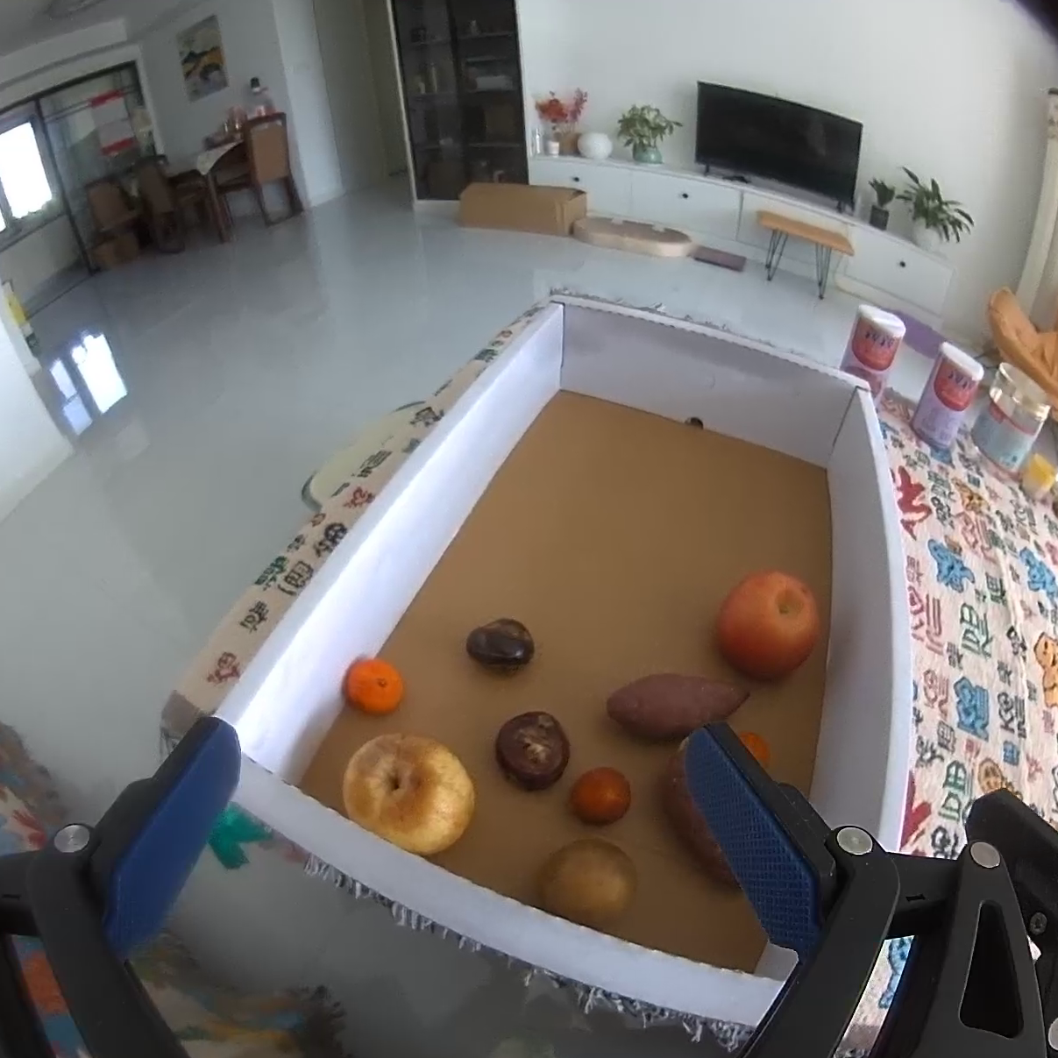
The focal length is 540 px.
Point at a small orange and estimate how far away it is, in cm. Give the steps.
Position in the image: (371, 683)
Edge pixels: (344, 686), (403, 686)
Size in pixels = 403 - 344 = 59 px
Actual size ~ 3.6 cm
Depth = focal length * actual size / size in pixels = 540 * 3.6 / 59 = 32.9 cm
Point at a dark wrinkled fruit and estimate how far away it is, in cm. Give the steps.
Position in the image: (532, 746)
Edge pixels: (503, 770), (563, 730)
Size in pixels = sqrt((563 - 503)**2 + (770 - 730)**2) = 72 px
Actual size ~ 4.1 cm
Depth = focal length * actual size / size in pixels = 540 * 4.1 / 72 = 30.8 cm
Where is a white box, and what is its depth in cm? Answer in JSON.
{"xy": [649, 362], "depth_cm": 46.8}
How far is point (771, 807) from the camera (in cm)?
7.3
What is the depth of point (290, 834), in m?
0.192
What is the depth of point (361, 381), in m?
1.646
